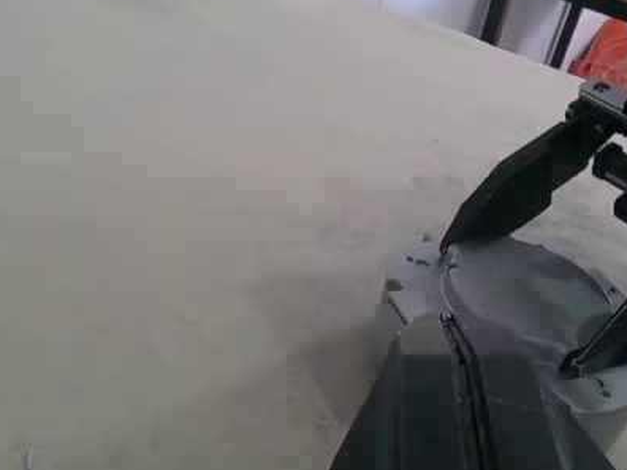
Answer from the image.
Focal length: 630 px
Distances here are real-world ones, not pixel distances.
how far the point at (x=26, y=466) from the point at (x=277, y=364)
Reply in plain English.
The estimated distance from the point at (x=277, y=364) to the point at (x=26, y=466) is 0.077 m.
Say the depth of the point at (x=258, y=219). Reply in plain English.
The point at (x=258, y=219) lies at roughly 0.280 m from the camera.
Along the viewing direction, how far away is the point at (x=532, y=397)? Reply in plain English.
Measured from the camera, the point at (x=532, y=397) is 0.067 m away.
Can you measure the point at (x=258, y=219) to the point at (x=27, y=396)? Reply in plain English.
The estimated distance from the point at (x=27, y=396) to the point at (x=258, y=219) is 0.129 m.
How far from the camera would you say the point at (x=26, y=466) is? Reply in plain English.
Along the camera's viewing axis, the point at (x=26, y=466) is 0.155 m out.
How far is the point at (x=277, y=364) from me, looking through this camera? Reply in plain English.
The point at (x=277, y=364) sits 0.203 m from the camera.
